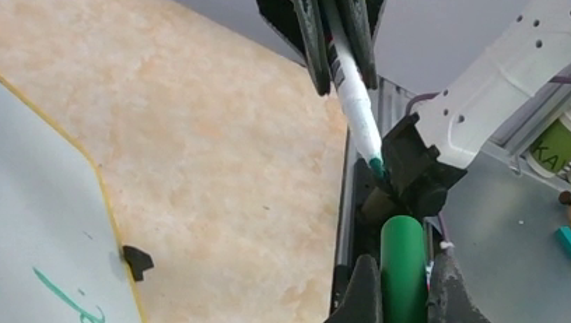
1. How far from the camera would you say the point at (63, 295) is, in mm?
Approximately 388 mm
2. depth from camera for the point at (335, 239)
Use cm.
Approximately 67.4 cm
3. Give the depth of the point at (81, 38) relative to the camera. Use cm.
Approximately 71.8 cm
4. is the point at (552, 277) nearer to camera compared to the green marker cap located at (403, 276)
No
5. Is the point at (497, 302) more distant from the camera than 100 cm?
No
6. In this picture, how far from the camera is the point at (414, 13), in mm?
Approximately 871 mm
